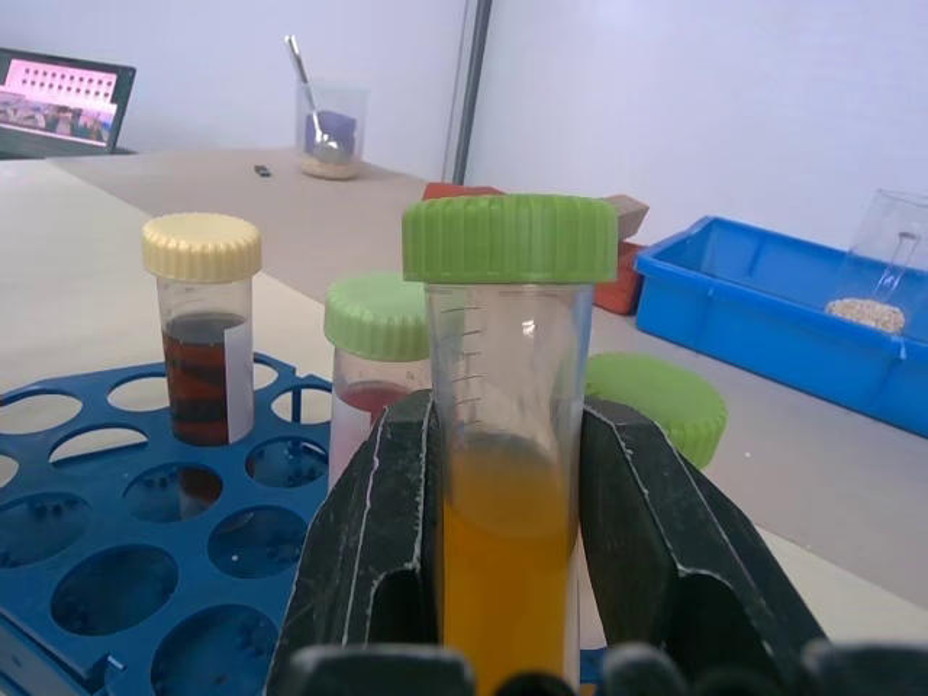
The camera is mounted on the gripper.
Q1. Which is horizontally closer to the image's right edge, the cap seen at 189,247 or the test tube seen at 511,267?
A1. the test tube

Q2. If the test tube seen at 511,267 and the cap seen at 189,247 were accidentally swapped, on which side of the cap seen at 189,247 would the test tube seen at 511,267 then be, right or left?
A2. left

